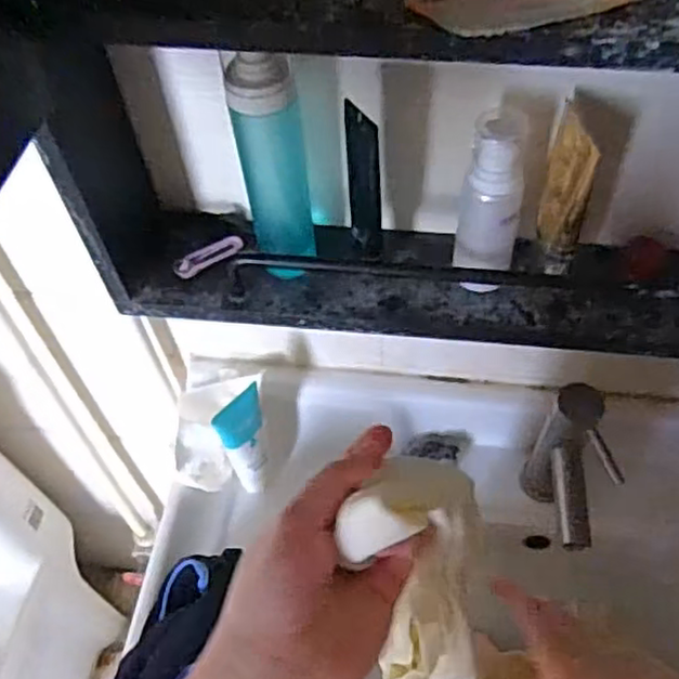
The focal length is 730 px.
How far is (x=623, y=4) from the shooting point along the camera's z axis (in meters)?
0.38

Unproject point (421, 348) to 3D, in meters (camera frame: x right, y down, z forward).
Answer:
(0.092, 0.012, 0.799)

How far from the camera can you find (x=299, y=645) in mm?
272

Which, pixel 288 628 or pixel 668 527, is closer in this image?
pixel 288 628

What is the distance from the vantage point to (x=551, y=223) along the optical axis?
0.54 meters

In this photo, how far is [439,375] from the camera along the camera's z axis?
80.5 centimetres

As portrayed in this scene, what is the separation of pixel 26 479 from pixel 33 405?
13.6cm

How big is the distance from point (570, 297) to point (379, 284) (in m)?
0.15

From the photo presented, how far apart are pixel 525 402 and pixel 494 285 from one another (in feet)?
0.82

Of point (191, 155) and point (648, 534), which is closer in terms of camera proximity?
point (191, 155)

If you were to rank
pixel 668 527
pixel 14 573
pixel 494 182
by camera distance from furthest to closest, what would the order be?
pixel 14 573 → pixel 668 527 → pixel 494 182

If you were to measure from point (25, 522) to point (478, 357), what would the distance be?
28.68 inches

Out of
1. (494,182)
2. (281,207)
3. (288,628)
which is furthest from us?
(281,207)

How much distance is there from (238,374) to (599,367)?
1.309 ft

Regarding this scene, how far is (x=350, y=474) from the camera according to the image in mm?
310

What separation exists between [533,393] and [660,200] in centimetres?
27.9

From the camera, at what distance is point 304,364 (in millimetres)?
807

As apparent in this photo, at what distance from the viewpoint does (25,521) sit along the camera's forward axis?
1.08 metres

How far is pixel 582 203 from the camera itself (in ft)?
1.66

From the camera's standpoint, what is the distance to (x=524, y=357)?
30.70 inches

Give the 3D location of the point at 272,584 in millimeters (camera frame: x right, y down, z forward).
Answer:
(-26, 98, 280)

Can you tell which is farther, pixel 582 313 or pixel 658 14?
pixel 582 313

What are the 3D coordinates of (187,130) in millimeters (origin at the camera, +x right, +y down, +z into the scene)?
(-113, -155, 582)
